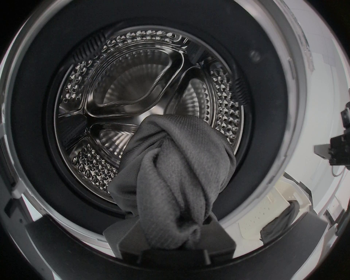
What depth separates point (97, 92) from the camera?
0.810 ft

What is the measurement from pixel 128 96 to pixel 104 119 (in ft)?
0.394

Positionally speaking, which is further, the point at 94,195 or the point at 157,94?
the point at 157,94

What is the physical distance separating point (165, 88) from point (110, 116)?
0.209m

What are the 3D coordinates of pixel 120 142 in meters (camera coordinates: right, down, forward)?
(-0.201, 0.008, 0.324)

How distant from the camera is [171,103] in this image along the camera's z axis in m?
0.301

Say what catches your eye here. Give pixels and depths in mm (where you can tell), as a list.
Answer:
- laundry basket [263, 218]
- steel drum [146, 91]: 276 mm
- dark door seal [33, 120]

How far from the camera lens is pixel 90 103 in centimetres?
24.5

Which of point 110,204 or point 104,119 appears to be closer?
point 110,204

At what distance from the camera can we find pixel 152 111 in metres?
0.291

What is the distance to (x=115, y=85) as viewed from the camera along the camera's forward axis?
0.265 meters

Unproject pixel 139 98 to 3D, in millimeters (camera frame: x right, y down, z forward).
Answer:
(-112, -131, 279)

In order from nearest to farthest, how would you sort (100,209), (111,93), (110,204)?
(100,209) < (110,204) < (111,93)

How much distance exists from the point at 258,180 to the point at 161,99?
0.311 meters

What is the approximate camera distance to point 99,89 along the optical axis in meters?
0.246

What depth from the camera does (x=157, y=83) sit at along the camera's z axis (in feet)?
0.892

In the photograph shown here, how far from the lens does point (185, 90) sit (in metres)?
0.307

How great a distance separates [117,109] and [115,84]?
0.288ft
